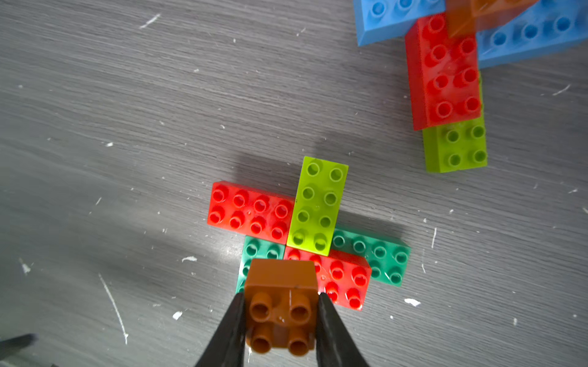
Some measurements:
If you swept your eyes down from the top edge of the picture, which of the lime brick at <323, 175> or the small orange-brown square brick at <280, 284> would you come to first?
Options: the small orange-brown square brick | the lime brick
the lime brick
If the camera fired its flash, would the small orange-brown square brick at <280, 284> catch more of that light than the lime brick at <323, 175>?
Options: yes | no
yes
If a horizontal line sweeps down the photo from its top edge, which would it touch first, the lime brick at <323, 175> or the small orange-brown square brick at <280, 284>?
Options: the lime brick | the small orange-brown square brick
the lime brick
